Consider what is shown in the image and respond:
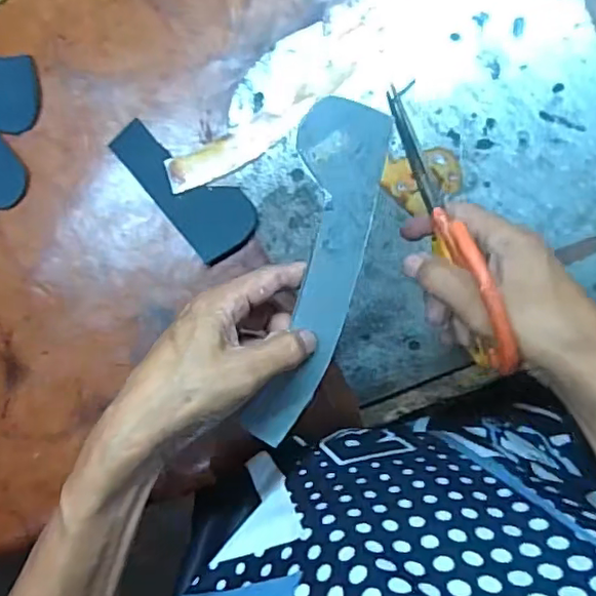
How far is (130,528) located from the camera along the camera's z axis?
12.61 inches

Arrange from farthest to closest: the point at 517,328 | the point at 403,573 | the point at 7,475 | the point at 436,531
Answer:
1. the point at 7,475
2. the point at 517,328
3. the point at 436,531
4. the point at 403,573

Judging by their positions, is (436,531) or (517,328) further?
(517,328)

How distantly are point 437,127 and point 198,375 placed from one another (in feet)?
0.947

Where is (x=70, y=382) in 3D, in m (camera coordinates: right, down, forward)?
(-0.187, 0.069, 0.469)

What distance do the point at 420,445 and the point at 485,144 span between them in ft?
0.759

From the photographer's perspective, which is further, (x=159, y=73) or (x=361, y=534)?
(x=159, y=73)

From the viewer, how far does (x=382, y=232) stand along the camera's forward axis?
0.482 meters

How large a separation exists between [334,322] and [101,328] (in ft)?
0.686

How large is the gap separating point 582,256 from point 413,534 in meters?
0.268

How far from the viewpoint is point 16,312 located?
18.81 inches

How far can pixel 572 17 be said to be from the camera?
477 millimetres

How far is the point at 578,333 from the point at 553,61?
0.237 meters

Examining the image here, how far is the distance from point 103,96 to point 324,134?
0.725 ft

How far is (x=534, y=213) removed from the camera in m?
0.476

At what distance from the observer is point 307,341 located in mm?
350

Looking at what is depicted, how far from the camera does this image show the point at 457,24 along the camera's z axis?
480mm

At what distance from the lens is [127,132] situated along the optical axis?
0.472m

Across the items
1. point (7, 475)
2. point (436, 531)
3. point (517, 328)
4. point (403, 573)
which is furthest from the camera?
point (7, 475)

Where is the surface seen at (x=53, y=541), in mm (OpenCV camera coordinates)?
(-129, 129, 298)

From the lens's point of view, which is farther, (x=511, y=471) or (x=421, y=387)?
(x=421, y=387)

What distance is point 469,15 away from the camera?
0.479m

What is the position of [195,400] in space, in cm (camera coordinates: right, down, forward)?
(-5.3, 5.3, 30.3)
